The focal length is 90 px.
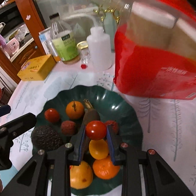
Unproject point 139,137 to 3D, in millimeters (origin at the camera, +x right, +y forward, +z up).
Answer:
(74, 140, -68)

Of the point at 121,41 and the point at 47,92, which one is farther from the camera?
the point at 47,92

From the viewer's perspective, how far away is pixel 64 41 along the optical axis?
222 millimetres

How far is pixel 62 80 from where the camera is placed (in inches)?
10.72

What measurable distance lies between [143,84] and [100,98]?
0.301ft

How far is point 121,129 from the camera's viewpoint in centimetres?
16.5

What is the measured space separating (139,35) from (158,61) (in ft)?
0.138

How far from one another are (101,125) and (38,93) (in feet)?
0.847

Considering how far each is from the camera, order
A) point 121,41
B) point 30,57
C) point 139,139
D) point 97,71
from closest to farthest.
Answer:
point 121,41
point 139,139
point 97,71
point 30,57

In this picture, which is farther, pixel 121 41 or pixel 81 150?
pixel 121 41

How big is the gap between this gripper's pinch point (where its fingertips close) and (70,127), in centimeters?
5.9

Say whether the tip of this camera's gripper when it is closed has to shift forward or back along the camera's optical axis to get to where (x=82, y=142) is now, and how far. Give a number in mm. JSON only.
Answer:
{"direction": "back", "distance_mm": 45}

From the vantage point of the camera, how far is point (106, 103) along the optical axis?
19.3 cm

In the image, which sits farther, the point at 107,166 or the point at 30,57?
the point at 30,57

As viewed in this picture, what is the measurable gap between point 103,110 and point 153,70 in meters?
0.127

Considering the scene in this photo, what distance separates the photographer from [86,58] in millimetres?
279

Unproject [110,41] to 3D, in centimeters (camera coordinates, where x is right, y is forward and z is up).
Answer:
(3.0, 19.8, 14.3)

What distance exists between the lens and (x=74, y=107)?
17.2 cm

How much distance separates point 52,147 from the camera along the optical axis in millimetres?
128

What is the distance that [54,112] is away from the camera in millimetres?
182

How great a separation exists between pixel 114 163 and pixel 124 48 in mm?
128

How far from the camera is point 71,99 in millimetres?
210

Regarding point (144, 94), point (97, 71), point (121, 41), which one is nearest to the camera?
point (121, 41)

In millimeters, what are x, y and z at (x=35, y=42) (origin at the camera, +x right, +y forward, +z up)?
(-325, 336, 303)

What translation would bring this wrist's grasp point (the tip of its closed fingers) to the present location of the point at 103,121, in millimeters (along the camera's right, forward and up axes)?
(14, 56, -4)

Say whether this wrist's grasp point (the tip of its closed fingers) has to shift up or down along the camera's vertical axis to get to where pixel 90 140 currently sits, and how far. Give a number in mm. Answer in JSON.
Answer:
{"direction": "down", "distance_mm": 25}

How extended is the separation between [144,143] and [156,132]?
39mm
